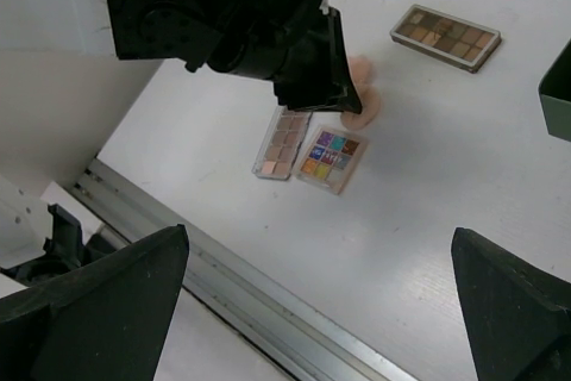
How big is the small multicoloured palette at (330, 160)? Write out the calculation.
Actual span ≈ 6.9 cm
Edges: (318, 185), (344, 133)
Span in pixels = √((344 − 318)² + (185 − 133)²) = 58 px
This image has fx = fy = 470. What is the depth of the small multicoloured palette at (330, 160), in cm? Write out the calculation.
Depth = focal length × actual span / span in pixels = 470 × 6.9 / 58 = 55.9 cm
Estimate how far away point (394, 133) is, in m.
0.52
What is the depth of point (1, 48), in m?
0.31
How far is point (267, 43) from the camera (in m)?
0.38
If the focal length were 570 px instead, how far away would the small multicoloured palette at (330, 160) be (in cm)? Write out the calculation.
Depth = focal length × actual span / span in pixels = 570 × 6.9 / 58 = 67.8 cm
